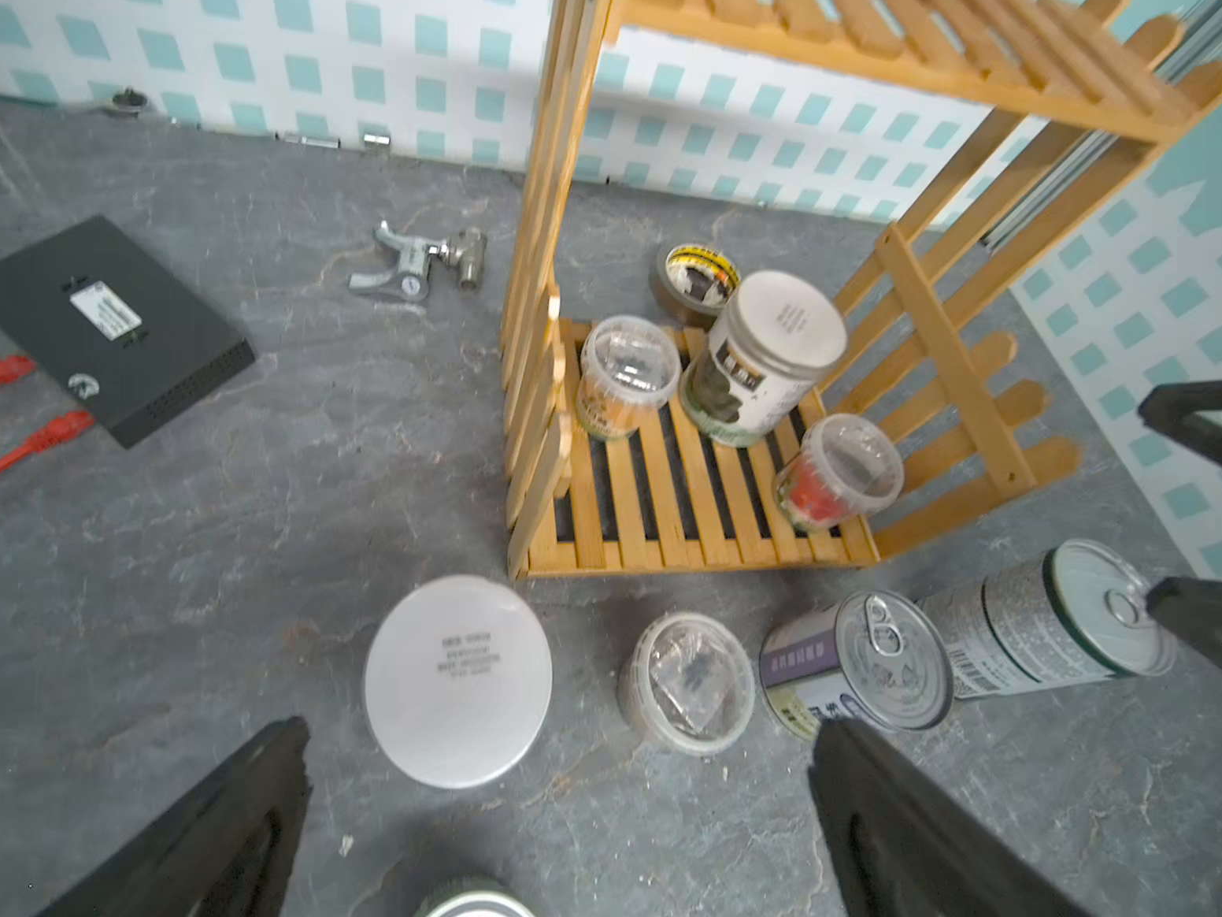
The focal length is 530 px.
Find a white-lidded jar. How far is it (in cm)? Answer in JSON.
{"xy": [459, 679], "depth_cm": 23.1}
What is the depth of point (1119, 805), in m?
0.377
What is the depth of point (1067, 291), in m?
0.687
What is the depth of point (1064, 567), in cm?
31.6
